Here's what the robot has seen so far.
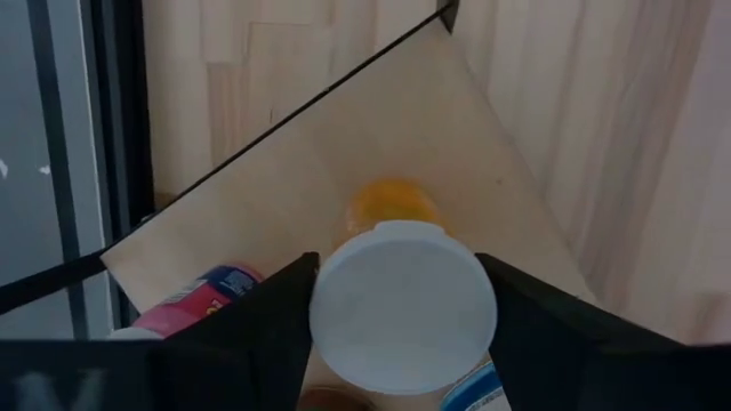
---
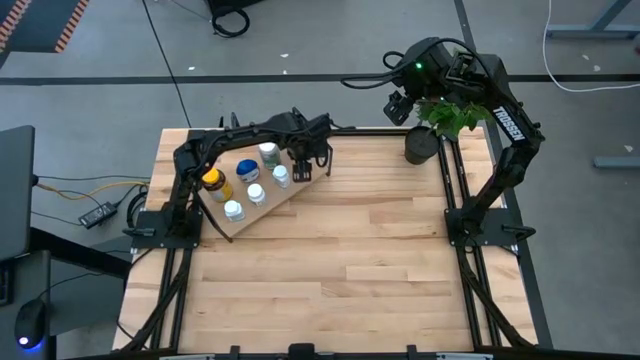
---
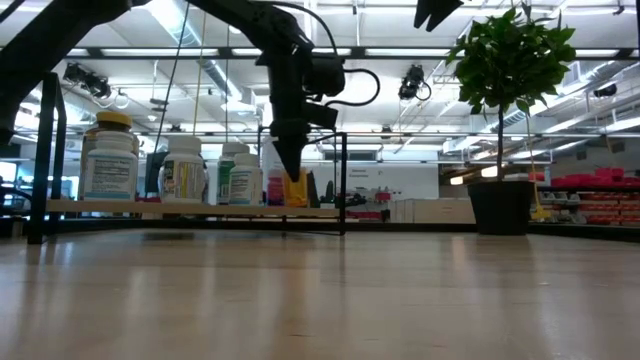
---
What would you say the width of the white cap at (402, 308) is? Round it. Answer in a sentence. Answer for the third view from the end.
The white cap at (402, 308) measures 4 cm across.
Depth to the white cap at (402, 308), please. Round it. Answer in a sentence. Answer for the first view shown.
Seen from the camera, the white cap at (402, 308) lies at a depth of 9 cm.
